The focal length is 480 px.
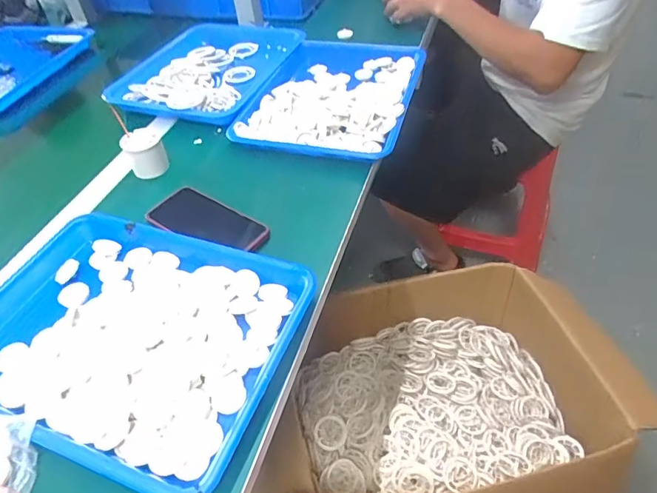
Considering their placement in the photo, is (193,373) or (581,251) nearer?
(193,373)

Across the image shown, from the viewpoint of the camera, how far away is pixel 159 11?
1.18m

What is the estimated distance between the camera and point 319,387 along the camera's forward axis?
3.195 ft

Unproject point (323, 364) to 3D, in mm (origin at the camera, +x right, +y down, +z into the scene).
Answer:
(-10, 251, 1016)

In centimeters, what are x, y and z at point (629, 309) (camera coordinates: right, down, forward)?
(89.5, 18.6, 141.8)

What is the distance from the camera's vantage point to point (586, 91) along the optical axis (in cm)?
102.1

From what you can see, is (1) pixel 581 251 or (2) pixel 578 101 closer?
(2) pixel 578 101

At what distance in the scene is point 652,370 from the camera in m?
1.37

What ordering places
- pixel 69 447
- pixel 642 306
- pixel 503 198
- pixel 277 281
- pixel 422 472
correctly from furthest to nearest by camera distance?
1. pixel 503 198
2. pixel 642 306
3. pixel 422 472
4. pixel 277 281
5. pixel 69 447

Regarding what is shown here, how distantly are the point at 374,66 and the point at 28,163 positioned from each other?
1013 mm

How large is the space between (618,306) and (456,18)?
40.37 inches

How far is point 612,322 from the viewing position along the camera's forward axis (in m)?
1.43

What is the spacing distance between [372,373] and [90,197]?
61.0 centimetres

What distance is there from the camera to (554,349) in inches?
37.01

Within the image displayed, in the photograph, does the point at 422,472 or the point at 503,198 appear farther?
the point at 503,198

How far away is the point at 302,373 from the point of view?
1012 millimetres

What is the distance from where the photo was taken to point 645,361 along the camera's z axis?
1.37 m

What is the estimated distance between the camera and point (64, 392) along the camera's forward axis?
44.4 centimetres

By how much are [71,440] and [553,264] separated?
137.6 cm

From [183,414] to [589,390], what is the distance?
2.741 ft

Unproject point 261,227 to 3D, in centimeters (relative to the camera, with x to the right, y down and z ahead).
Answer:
(-8.1, -2.3, 57.8)

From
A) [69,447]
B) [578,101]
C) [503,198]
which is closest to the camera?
[69,447]

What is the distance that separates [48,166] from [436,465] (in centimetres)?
125.9
